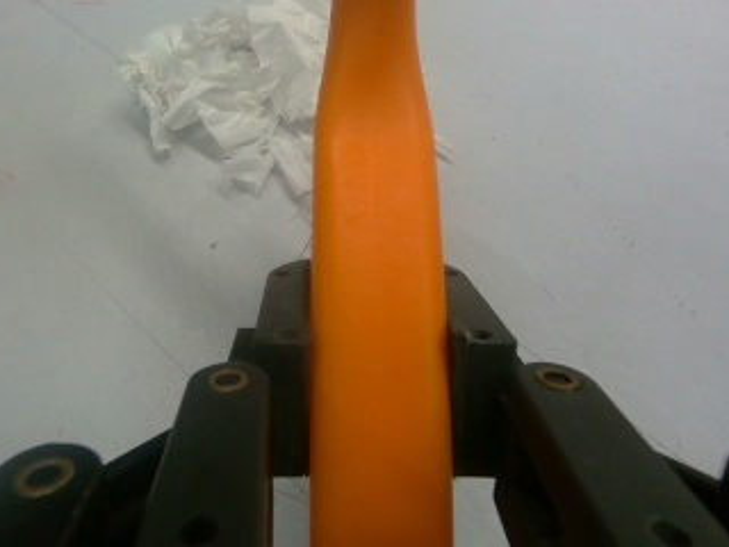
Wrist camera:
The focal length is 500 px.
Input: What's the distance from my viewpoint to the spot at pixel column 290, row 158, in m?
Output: Around 0.225 m.
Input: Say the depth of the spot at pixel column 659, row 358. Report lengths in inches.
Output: It's roughly 7.7 in from the lens.
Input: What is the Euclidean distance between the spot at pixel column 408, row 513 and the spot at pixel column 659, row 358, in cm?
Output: It comes to 16.0 cm.
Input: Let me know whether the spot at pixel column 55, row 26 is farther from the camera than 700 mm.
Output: no
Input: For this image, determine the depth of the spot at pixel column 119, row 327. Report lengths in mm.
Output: Close to 187 mm.
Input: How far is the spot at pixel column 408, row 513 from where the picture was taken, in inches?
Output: 2.9 in.
